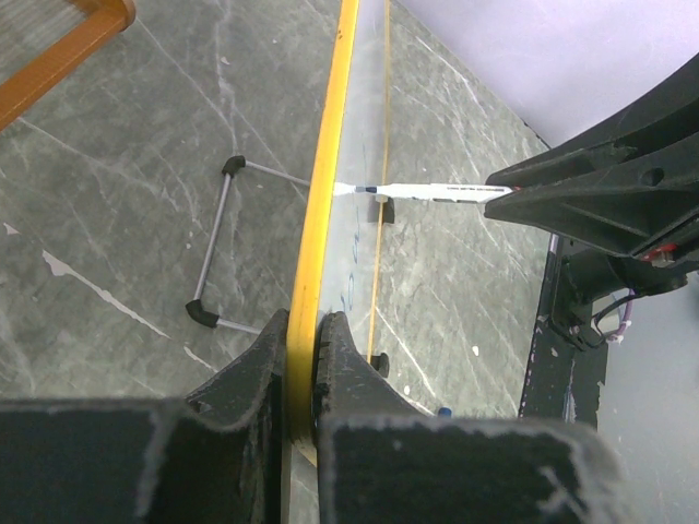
Prompt: i need the depth for the spot at pixel (649, 63)
No need to be exact. Tell me briefly.
Response: 682 mm from the camera.

Prompt: Estimate the distance from the camera to the spot at pixel (352, 353). No need to be exact. Tell me briefly.
Response: That's 103 mm.

Prompt: Which one is farther, camera-wise: the spot at pixel (680, 237) or the spot at pixel (227, 102)? Tell me briefly.
Response: The spot at pixel (227, 102), it's more distant.

Prompt: depth from camera for the spot at pixel (234, 238)
No need to be exact. Tell me briefly.
Response: Roughly 384 mm.

Prompt: How far into the scene is the spot at pixel (206, 188), counting from the camera? No need to be exact. Tell me briefly.
Response: Roughly 387 mm from the viewpoint.

Prompt: What's the distance to the spot at pixel (275, 222) from the camera position? No need to be exact. Tell me briefly.
Response: Approximately 413 mm.

Prompt: The spot at pixel (275, 222) and the spot at pixel (680, 237): distance? No need to be exact. Tell me briefly.
Response: Around 290 mm, point to point.

Prompt: How far is it from the spot at pixel (206, 188) over to the spot at pixel (227, 102)? No need to be exact. Tell me briefly.
Response: Around 100 mm, point to point.

